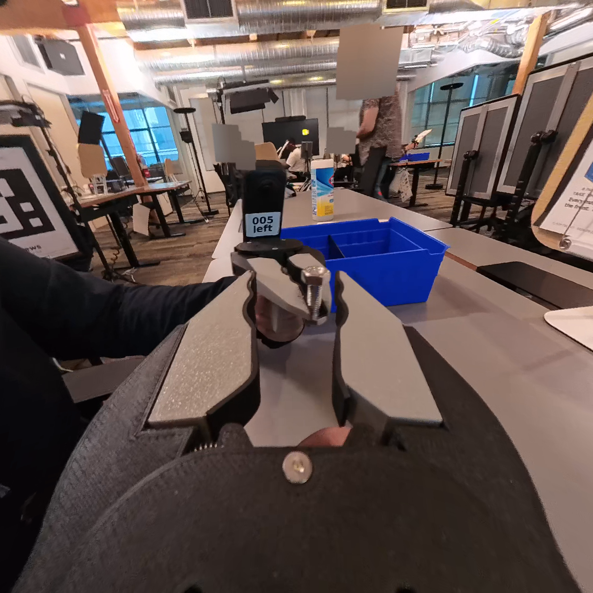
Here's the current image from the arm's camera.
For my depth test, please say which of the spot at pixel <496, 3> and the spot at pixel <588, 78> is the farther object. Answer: the spot at pixel <496, 3>
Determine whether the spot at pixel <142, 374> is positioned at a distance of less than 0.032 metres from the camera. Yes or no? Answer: no
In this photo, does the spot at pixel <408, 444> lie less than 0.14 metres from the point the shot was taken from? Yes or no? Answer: yes
